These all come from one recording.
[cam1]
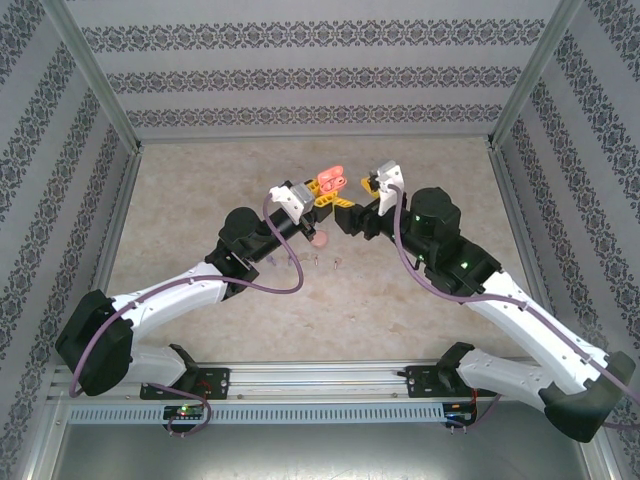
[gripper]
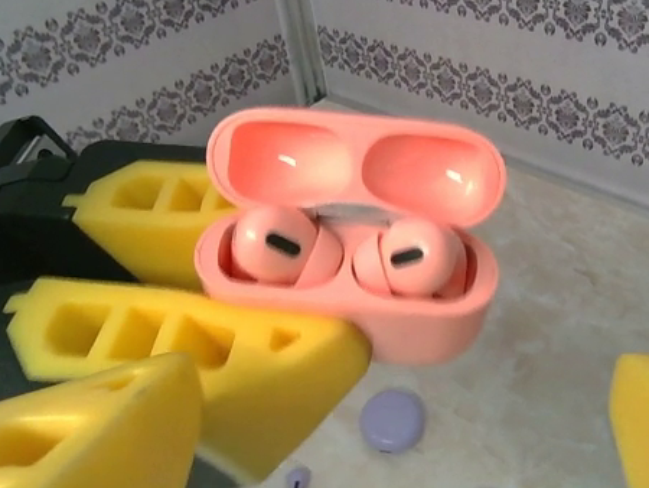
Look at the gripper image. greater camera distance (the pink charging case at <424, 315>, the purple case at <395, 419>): The purple case
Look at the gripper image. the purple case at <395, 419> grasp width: 5.1 centimeters
